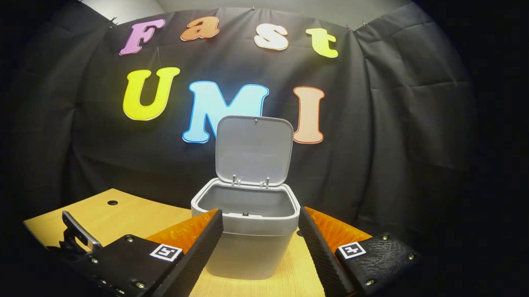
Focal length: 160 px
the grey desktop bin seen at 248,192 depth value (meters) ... 0.402
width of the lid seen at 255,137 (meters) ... 0.186
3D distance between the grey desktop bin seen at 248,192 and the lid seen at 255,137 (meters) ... 0.162
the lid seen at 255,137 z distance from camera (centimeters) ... 38.9
